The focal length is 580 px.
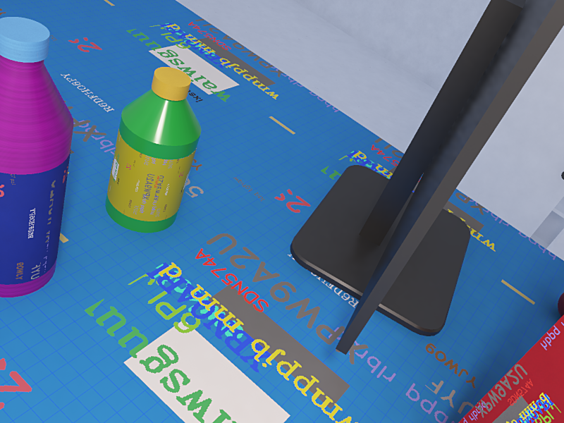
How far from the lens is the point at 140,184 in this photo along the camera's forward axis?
1.649 ft

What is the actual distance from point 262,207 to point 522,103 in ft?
4.179

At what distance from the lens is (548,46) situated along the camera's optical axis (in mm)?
250

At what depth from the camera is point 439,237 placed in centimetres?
67.3

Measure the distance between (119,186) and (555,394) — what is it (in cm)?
37.1

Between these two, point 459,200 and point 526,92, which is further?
point 526,92

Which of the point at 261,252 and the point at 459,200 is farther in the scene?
the point at 459,200

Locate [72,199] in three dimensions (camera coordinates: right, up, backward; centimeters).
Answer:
(-19.4, 1.1, -54.1)

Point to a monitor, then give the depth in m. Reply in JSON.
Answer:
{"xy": [444, 247], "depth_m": 0.661}

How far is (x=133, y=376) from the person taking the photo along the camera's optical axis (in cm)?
42.7

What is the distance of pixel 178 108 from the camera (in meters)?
0.480

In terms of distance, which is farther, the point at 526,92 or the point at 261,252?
the point at 526,92

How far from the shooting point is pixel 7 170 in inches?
14.40

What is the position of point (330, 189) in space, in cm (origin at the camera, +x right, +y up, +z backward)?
(5.7, 2.6, -67.7)

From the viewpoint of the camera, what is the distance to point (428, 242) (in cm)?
65.9

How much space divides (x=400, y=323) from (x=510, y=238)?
0.266m

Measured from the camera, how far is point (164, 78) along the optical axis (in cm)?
46.9

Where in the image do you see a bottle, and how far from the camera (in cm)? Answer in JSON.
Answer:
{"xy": [153, 155], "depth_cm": 48.3}
